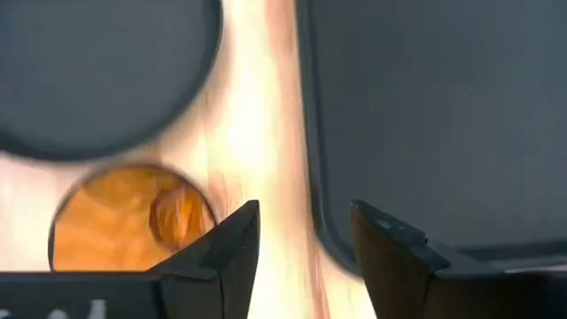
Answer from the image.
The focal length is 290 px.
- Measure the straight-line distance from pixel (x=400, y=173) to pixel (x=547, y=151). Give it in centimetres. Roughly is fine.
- approx. 16cm
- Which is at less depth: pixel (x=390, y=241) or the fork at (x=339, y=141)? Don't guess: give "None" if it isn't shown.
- None
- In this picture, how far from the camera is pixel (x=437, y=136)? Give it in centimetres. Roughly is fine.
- approx. 28cm
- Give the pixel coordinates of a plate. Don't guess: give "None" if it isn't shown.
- (x=146, y=66)
